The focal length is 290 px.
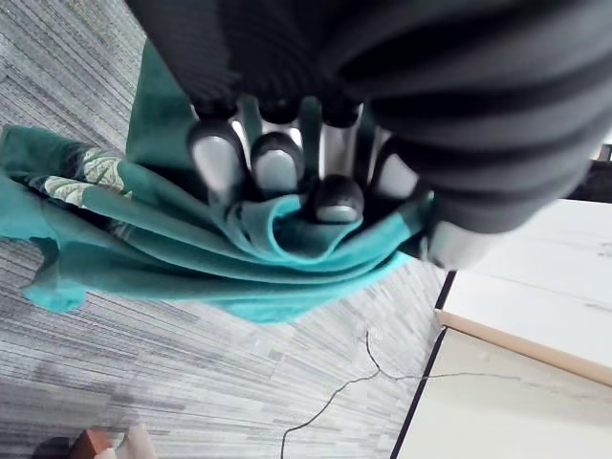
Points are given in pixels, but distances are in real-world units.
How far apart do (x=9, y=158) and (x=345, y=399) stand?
166.1 cm

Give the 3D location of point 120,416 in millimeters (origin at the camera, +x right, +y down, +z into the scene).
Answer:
(-484, 446, 721)

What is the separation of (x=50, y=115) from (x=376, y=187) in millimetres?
638

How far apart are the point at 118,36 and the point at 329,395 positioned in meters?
1.56

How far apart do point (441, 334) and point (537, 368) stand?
67.0 centimetres

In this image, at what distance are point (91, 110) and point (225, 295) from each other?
1.934 ft

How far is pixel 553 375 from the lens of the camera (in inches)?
79.42

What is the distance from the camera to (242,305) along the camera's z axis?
0.15 meters

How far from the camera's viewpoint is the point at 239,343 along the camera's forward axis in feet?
3.16

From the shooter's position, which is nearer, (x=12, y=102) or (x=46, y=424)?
(x=12, y=102)

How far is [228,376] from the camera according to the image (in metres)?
0.96

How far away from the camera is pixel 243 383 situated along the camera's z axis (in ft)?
3.35

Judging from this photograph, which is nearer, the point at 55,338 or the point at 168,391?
the point at 55,338

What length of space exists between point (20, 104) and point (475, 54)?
0.67m

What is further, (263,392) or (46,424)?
(263,392)

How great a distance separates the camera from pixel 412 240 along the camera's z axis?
104 mm

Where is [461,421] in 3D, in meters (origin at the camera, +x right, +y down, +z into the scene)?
(1.078, 1.346, 2.131)

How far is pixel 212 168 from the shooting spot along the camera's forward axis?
0.09m

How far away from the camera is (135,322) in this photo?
0.71m

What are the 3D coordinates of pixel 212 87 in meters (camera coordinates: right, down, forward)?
(-0.024, -0.036, 0.069)

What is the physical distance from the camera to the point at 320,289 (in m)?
0.13

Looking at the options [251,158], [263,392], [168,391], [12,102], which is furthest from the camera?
[263,392]

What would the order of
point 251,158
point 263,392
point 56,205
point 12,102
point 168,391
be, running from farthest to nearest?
point 263,392 > point 168,391 > point 12,102 > point 56,205 > point 251,158
